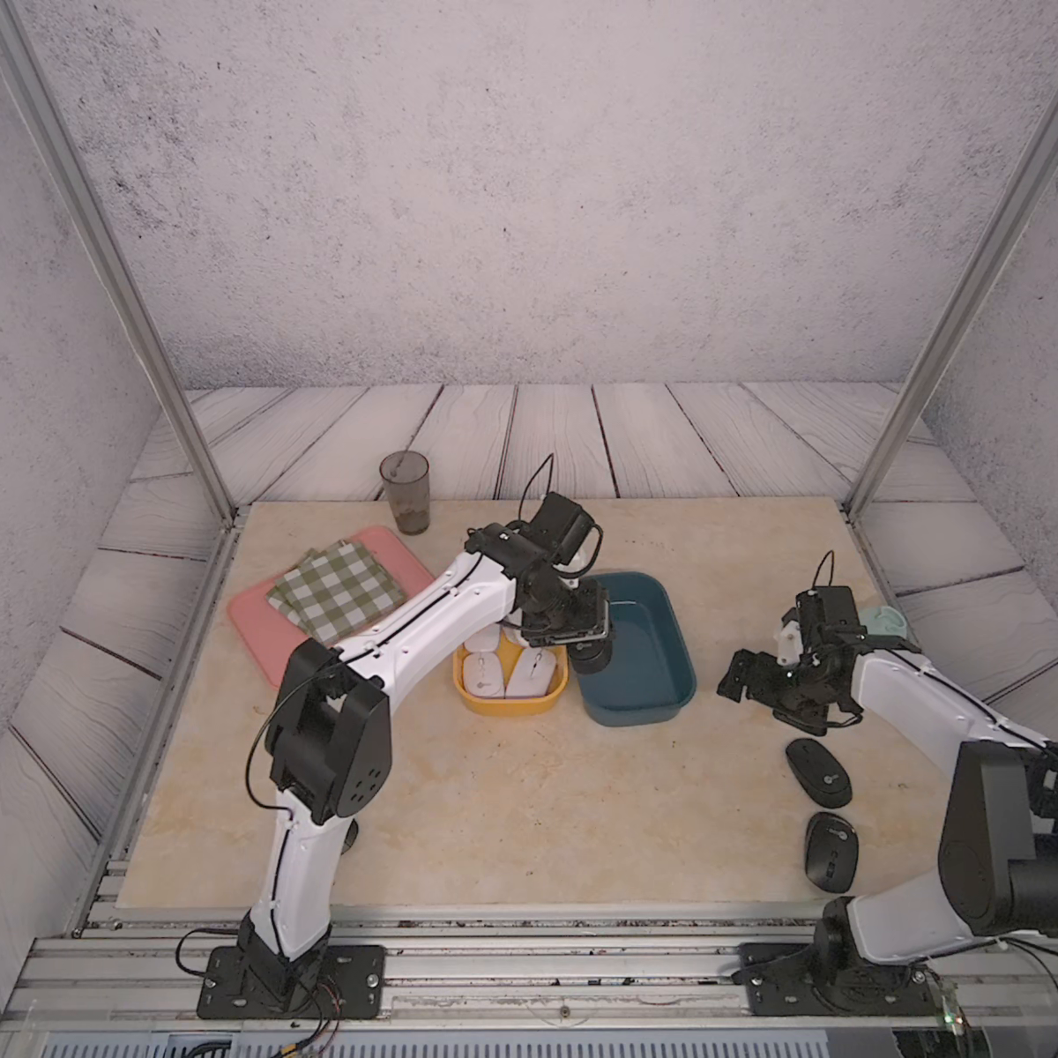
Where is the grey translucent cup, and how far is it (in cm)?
(406, 473), 118.0 cm
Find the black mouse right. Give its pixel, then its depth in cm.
(830, 842), 82.4 cm
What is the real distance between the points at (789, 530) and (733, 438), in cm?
20.3
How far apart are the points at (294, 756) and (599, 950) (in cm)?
47.3
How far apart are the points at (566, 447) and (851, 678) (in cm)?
65.3
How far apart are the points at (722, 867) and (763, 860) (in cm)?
5.5
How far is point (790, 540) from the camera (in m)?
1.202
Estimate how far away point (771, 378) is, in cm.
107.9
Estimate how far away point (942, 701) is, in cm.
54.8
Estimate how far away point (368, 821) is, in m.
0.873
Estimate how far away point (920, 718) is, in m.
0.557
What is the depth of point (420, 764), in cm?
92.3
